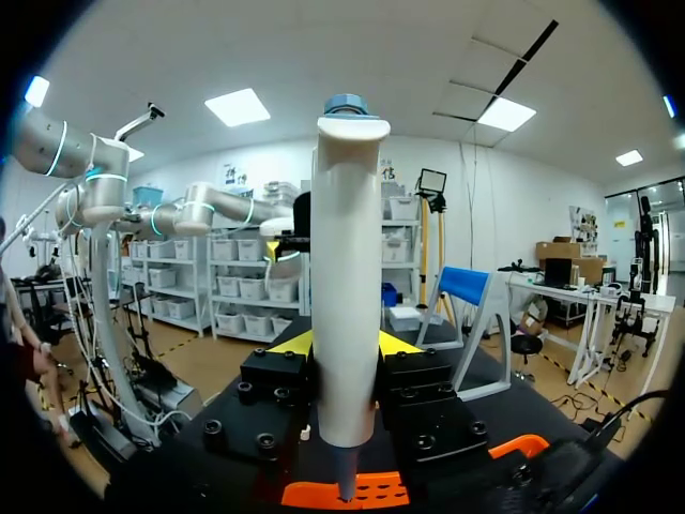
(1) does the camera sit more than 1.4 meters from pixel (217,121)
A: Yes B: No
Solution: A
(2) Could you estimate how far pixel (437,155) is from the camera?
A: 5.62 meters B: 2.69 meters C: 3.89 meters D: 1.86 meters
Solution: B
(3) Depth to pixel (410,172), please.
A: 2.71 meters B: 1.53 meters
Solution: A
